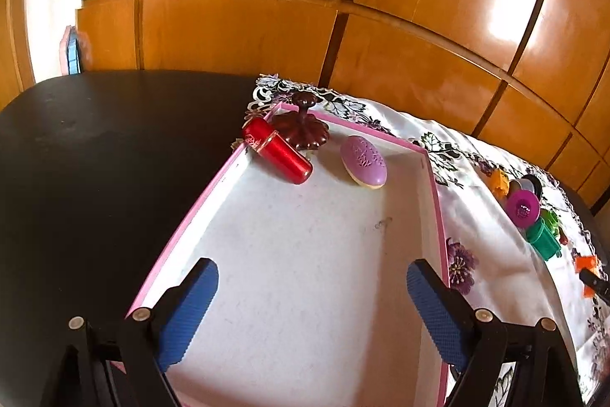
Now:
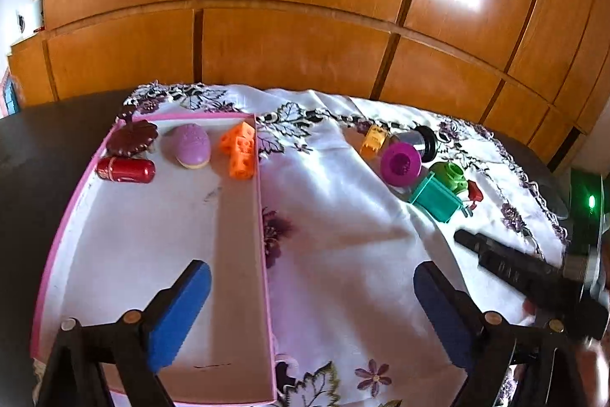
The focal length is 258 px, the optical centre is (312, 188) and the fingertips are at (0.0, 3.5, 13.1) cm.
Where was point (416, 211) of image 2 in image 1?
[532, 250]
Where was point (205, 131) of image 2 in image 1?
[377, 150]
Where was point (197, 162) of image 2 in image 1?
[376, 183]
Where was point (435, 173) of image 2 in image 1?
[543, 219]
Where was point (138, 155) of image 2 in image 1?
[303, 152]
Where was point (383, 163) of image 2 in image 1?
[509, 205]
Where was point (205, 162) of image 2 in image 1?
[381, 184]
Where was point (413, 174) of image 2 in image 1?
[532, 218]
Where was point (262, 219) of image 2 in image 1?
[447, 252]
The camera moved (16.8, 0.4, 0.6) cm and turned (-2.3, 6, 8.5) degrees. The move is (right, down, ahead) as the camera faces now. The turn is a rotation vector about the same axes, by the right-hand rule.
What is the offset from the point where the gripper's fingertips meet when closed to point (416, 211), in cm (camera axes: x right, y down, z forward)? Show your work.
In image 1: (532, 250)
Lens distortion: too large to triangulate
Estimated depth: about 28.3 cm
Right of the camera: about 12.2 cm
Down from the camera: about 2.7 cm
From the fingertips = (right, down, depth) - fingertips = (12.2, 2.7, 28.3) - (0.0, 3.5, 13.1) = (12.2, -0.8, 15.2) cm
Between the fingers? no
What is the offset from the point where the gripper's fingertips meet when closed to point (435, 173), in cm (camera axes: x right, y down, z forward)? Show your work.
In image 1: (543, 219)
Lens distortion: too large to triangulate
Estimated depth: about 32.1 cm
Right of the camera: about 16.7 cm
Down from the camera: about -2.1 cm
From the fingertips = (right, down, depth) - fingertips = (16.7, -2.1, 32.1) - (0.0, 3.5, 13.1) = (16.7, -5.6, 19.0) cm
Between the fingers? no
